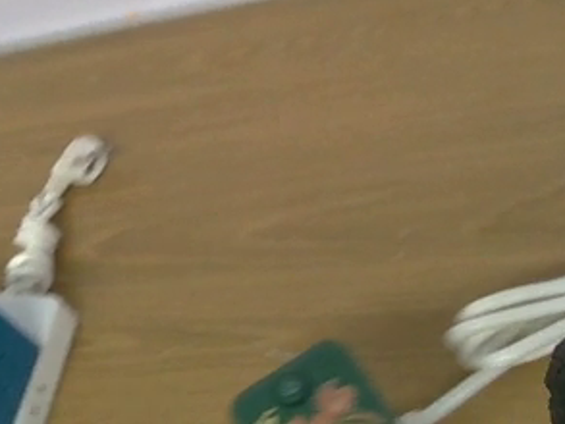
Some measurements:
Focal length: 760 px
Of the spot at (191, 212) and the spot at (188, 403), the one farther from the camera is the spot at (191, 212).
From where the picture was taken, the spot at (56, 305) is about 45.0 centimetres away.
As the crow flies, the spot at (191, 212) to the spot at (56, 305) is 10.7 centimetres.
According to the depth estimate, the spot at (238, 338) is 44.1 centimetres from the camera.
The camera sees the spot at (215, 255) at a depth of 47.6 centimetres.
